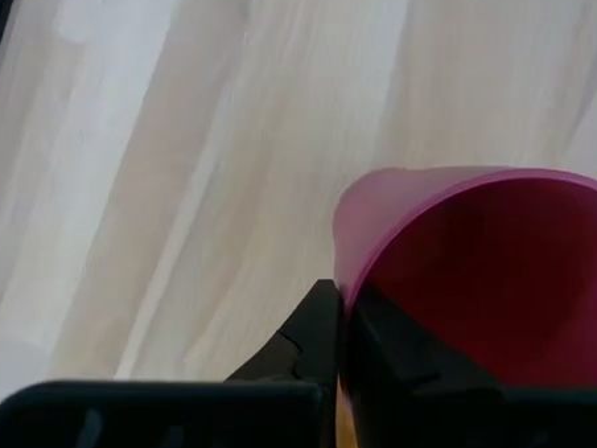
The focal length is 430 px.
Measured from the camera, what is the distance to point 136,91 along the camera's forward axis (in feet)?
0.951

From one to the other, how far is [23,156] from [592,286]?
0.332m

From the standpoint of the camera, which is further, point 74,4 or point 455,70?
point 74,4

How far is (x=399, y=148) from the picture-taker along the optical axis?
9.88 inches

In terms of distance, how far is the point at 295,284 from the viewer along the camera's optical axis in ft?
0.862

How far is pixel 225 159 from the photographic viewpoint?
0.829 feet

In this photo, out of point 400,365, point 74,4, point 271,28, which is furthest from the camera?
point 74,4

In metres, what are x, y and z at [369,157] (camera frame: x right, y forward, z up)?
(0.042, 0.252, 0.039)

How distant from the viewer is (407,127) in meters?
0.249

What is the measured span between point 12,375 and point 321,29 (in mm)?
327

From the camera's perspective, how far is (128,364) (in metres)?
0.316

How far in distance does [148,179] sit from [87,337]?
12.6cm

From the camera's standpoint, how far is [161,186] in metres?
0.299

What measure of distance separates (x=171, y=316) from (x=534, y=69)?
285mm

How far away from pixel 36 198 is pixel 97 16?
0.131 meters

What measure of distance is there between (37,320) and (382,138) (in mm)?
275

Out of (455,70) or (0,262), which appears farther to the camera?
(0,262)

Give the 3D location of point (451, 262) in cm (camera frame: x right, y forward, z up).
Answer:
(6.2, 17.4, -1.6)

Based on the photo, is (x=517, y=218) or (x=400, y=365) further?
(x=517, y=218)

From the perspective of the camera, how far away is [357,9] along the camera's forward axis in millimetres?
240

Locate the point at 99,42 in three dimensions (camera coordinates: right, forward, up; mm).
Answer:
(-133, 285, 121)

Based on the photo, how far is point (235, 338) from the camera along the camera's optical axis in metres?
0.267

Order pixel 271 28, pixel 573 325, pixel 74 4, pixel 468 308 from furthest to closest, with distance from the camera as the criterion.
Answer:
pixel 74 4, pixel 271 28, pixel 468 308, pixel 573 325
